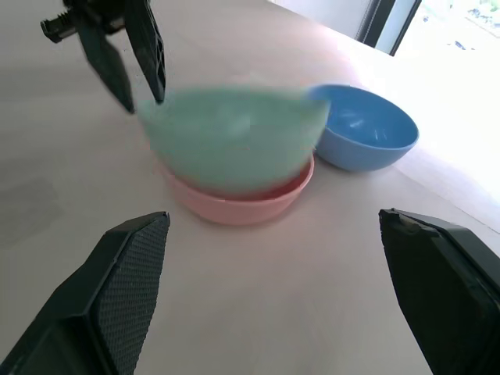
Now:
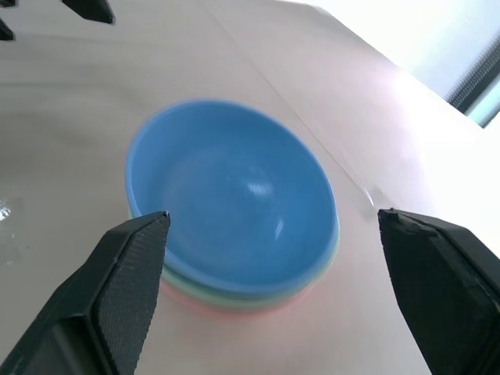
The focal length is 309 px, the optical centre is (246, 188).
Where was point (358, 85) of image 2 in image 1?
[287, 42]
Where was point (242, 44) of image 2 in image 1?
[179, 27]
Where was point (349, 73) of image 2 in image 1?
[277, 33]
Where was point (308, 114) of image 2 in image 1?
[256, 70]
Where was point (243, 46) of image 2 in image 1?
[180, 29]
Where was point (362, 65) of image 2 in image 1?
[285, 26]
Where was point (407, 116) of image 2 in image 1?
[334, 57]
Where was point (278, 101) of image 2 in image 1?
[227, 66]
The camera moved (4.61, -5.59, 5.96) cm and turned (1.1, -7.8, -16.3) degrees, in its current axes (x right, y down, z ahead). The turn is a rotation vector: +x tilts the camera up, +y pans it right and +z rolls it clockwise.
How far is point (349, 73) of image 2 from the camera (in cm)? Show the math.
In image 1: (277, 33)
Lens distortion: small
With the camera's turn undone = (277, 33) rotated by (-1.1, 7.8, 16.3) degrees = (362, 57)
Shift in y = 57 - 73 = -16 px
Pixels from centre = 57 - 188 = -131 px
Depth = (focal length * move down - pixels from centre * move ahead) / shift = (309 * (-5.59) - (-131) * 5.96) / (-16) = (-1727.31 - (-780.76)) / (-16) = -946.55 / (-16) = 59.2 cm
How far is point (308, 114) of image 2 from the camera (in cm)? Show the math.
In image 1: (256, 70)
Lens distortion: small
With the camera's turn undone = (256, 70) rotated by (-1.1, 7.8, 16.3) degrees = (330, 88)
Shift in y = 88 - 114 = -26 px
Pixels from centre = 88 - 188 = -100 px
Depth = (focal length * move down - pixels from centre * move ahead) / shift = (309 * (-5.59) - (-100) * 5.96) / (-26) = (-1727.31 - (-596)) / (-26) = -1131.31 / (-26) = 43.5 cm
